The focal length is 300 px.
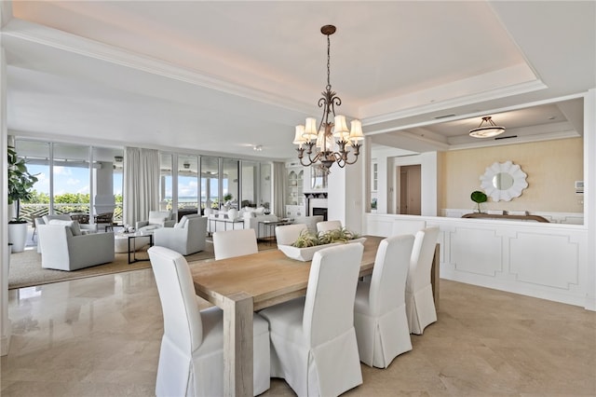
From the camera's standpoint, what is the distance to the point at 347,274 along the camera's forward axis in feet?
6.23

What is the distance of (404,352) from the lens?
2.42 metres

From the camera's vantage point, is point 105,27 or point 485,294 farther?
point 485,294

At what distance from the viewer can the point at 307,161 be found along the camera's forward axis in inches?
401

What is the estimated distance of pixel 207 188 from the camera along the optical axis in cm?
1034

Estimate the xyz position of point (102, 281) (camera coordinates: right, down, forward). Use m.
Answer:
(-2.81, 1.20, 4.39)

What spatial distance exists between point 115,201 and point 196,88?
6.67 metres

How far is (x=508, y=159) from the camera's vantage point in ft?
21.3

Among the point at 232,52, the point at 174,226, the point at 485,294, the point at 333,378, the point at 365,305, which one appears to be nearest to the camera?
the point at 333,378

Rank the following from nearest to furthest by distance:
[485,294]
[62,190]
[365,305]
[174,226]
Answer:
[365,305]
[485,294]
[174,226]
[62,190]

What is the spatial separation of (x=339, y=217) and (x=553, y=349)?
3.18 metres

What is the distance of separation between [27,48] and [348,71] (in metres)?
2.95

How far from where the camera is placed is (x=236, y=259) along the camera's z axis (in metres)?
2.57

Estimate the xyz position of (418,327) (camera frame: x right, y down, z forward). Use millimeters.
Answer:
(1081, 1156, 2729)

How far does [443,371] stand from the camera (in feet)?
7.18

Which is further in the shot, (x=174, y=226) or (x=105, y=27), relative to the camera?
(x=174, y=226)

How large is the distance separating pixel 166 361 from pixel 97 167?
806cm

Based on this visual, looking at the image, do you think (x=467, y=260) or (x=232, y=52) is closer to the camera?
(x=232, y=52)

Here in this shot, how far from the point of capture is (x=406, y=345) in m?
2.42

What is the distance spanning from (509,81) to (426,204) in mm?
4472

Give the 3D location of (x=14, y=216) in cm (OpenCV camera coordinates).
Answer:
(-655, 42, 703)

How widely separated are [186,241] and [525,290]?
556 centimetres

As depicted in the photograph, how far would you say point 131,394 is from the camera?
1.95 m
